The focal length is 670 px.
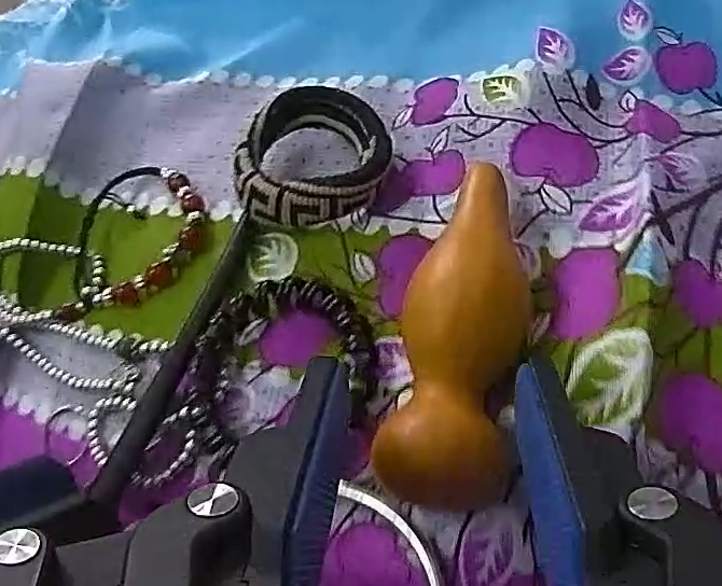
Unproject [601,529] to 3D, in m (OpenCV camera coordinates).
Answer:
(0.029, 0.031, 0.076)

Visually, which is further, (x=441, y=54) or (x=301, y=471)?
(x=441, y=54)

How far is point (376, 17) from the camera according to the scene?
21.7 cm

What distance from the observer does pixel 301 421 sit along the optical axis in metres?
0.102

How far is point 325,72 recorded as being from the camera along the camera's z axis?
0.718ft

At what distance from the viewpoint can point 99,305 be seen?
0.199 metres

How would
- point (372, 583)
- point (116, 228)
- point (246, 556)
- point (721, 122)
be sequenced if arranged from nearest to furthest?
point (246, 556) < point (372, 583) < point (721, 122) < point (116, 228)

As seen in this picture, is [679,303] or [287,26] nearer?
[679,303]

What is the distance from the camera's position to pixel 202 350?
0.177 m

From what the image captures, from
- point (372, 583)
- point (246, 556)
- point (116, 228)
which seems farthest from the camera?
point (116, 228)

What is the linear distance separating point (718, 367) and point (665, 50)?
0.095 m

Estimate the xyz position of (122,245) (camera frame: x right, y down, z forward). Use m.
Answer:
(-0.079, -0.014, 0.210)

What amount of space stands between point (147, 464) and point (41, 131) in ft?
0.447

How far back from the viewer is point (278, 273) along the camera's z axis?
0.611ft

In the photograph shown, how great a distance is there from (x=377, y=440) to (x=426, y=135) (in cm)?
9.4

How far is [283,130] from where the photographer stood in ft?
0.647

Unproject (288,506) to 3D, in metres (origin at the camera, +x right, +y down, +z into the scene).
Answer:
(-0.010, 0.028, 0.083)

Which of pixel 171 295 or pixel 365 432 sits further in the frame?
pixel 171 295

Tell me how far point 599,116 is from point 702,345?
7.2 cm

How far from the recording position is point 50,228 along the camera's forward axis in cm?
21.7

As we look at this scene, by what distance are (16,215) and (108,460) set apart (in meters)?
0.105

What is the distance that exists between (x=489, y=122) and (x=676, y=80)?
0.057 metres

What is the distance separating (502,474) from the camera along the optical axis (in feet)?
0.437
